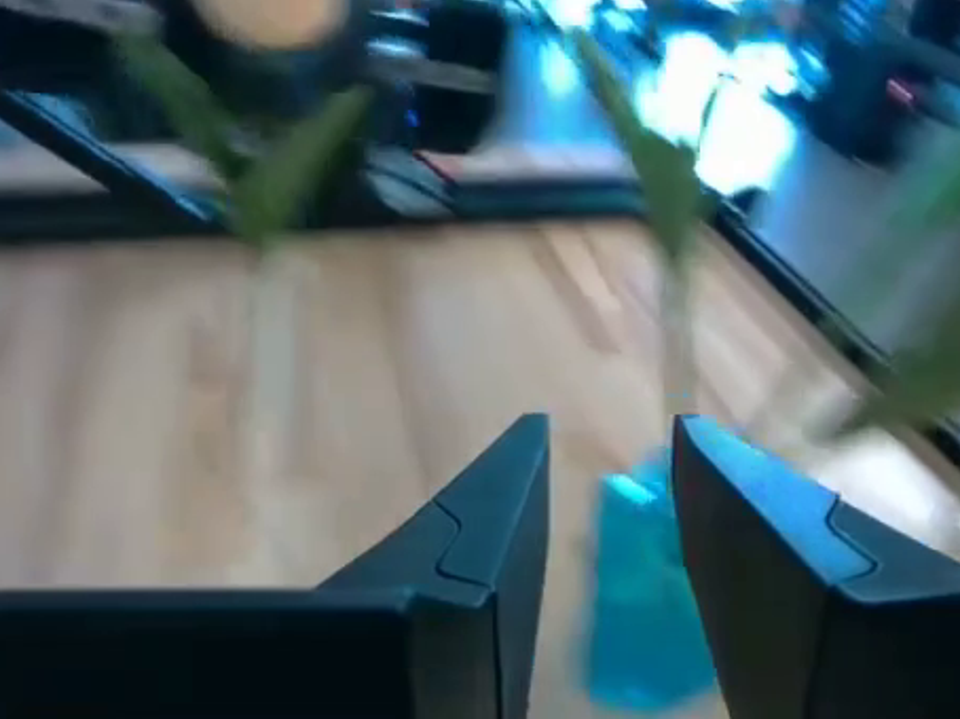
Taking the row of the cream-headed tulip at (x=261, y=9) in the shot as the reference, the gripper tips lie below it.
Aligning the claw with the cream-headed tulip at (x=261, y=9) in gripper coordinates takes 106 millimetres left and 76 millimetres up.
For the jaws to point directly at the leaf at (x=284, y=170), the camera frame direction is up.
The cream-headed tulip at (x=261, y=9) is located 193 millimetres from the end effector's fingertips.
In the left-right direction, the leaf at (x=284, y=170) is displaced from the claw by 102 millimetres left.
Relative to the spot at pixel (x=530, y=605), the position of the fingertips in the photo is higher.
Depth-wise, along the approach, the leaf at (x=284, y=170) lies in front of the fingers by 135 millimetres.
